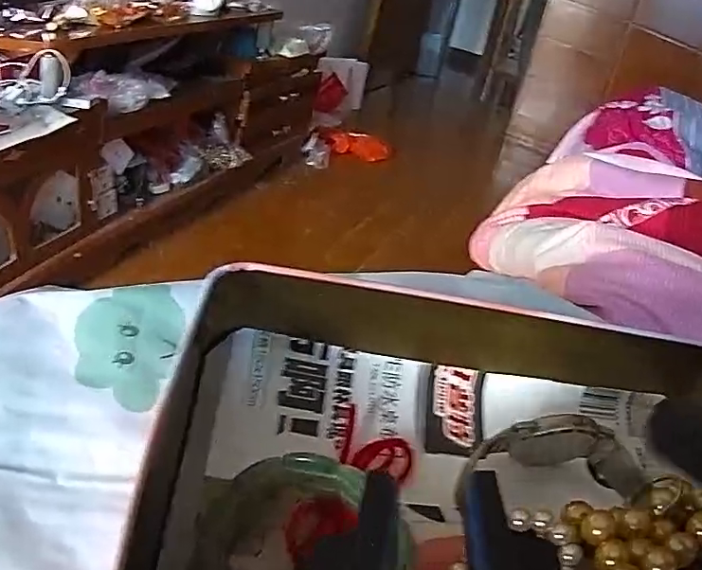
At what distance from the camera does the metal tin seen at <420, 297> appear? 190 mm
At what distance from the camera does the silver watch seen at <562, 439> appear? 178 mm
At what distance from the camera does the spot at pixel <419, 120> appear? 2817 mm
At what distance from the camera does the spot at pixel <297, 161> appear? 2015 mm
At what distance from the camera does the spot at pixel <698, 130> appear? 1008 mm
At what distance from the camera does the cluttered wooden TV cabinet seen at <88, 141> appear? 1084 mm
How much distance lies between the metal tin seen at <420, 297> and the cluttered wooden TV cabinet seen at <88, 141>, point to point? 1099 mm
Estimate depth: the spot at pixel <643, 165>. 833 mm
